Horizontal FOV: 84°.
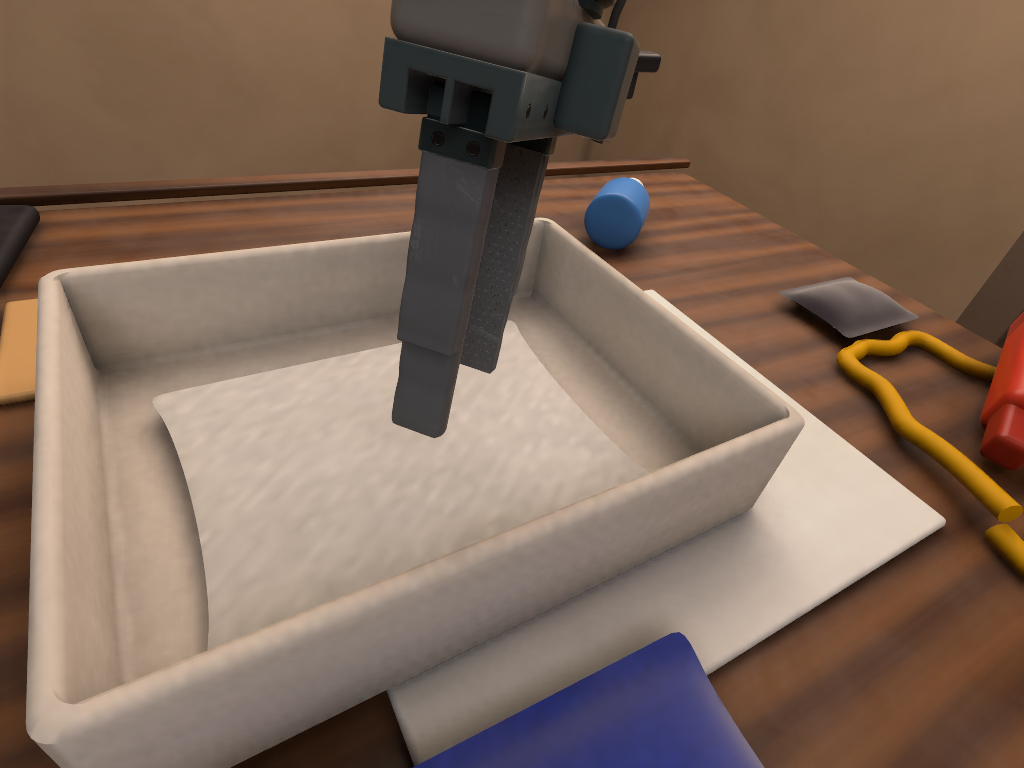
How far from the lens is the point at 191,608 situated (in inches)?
10.49

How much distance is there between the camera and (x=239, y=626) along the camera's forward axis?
0.842 feet

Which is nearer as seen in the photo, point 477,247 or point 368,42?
point 477,247

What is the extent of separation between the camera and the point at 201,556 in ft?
0.942

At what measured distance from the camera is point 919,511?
396 millimetres

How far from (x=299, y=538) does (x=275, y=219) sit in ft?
1.421

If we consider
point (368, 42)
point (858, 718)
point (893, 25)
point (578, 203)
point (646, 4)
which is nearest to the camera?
point (858, 718)

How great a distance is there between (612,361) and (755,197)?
1805mm

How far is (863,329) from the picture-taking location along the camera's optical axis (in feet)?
1.890

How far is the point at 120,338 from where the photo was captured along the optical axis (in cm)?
37.0

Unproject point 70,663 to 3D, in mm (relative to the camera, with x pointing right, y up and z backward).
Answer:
(-140, -89, -182)

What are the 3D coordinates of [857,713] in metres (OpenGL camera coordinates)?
(0.174, -0.166, -0.289)

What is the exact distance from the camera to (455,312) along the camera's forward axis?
0.729 feet

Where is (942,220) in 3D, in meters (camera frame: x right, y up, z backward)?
(1.133, 0.430, -1.509)

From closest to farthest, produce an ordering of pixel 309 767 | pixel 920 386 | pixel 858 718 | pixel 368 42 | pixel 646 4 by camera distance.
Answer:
pixel 309 767
pixel 858 718
pixel 920 386
pixel 368 42
pixel 646 4

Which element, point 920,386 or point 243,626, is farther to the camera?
point 920,386

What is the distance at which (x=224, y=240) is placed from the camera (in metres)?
0.562

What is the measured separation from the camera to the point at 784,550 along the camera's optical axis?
35.3 centimetres

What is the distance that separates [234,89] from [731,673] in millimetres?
2163

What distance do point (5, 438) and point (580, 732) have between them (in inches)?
14.46

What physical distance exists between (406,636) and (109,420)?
0.244m

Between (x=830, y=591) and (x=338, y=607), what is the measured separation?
28.4cm

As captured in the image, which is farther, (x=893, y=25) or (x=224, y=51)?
(x=224, y=51)
